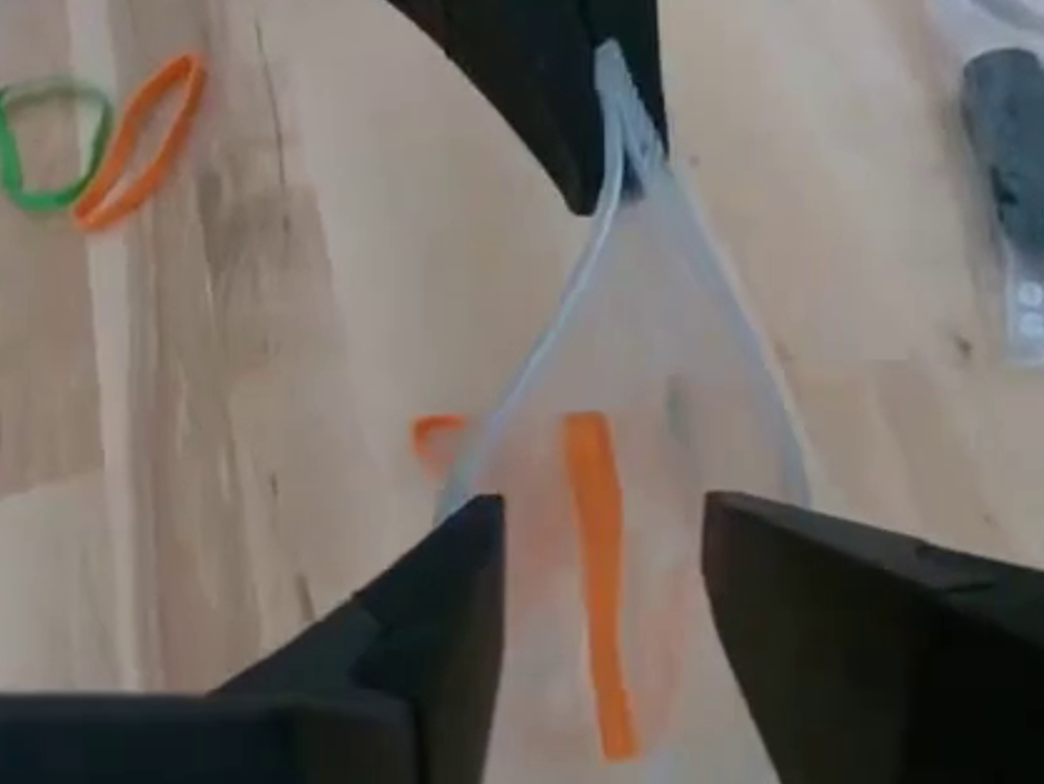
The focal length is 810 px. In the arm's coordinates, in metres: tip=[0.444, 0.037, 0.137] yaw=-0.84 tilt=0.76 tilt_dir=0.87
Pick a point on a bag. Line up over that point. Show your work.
Bag: at (628, 682)
Spot straight below the gripper: (622, 624)
Error right in the picture ≈ 0.001 m
Error up in the picture ≈ -0.016 m
Picture right, in the arm's axes = (cos(yaw), sin(yaw)) = (cos(-0.84), sin(-0.84)) = (0.667, -0.745)
Picture up, in the arm's axes = (-sin(yaw), cos(yaw)) = (0.745, 0.667)
Move = error right * picture right + error up * picture up = 0.001 * (0.667, -0.745) + (-0.016) * (0.745, 0.667) = (-0.011, -0.011) m
New position = tip + move = (0.444, 0.037) + (-0.011, -0.011) = (0.433, 0.026) m
Length of the move = sqrt((-0.011)^2 + (-0.011)^2) = 0.016 m
Lined up before moving (within 0.02 m)? 0.016 < 0.02, so yes
